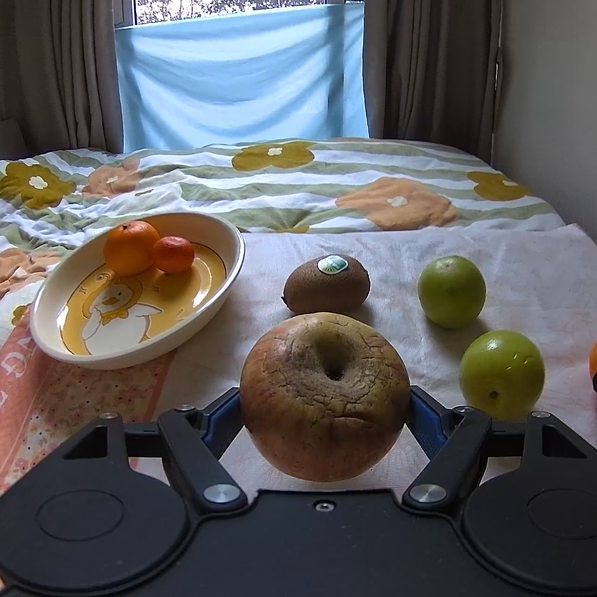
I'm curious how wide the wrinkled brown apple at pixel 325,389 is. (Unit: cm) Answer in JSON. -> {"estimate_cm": 6.1}
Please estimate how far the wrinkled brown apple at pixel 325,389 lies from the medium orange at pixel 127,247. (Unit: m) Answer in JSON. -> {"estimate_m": 0.246}
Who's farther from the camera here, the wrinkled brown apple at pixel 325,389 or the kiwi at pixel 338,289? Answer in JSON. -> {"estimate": "kiwi"}
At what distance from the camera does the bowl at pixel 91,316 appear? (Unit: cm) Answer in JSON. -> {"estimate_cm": 25.2}
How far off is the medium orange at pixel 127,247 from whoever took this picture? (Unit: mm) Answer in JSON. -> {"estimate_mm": 268}
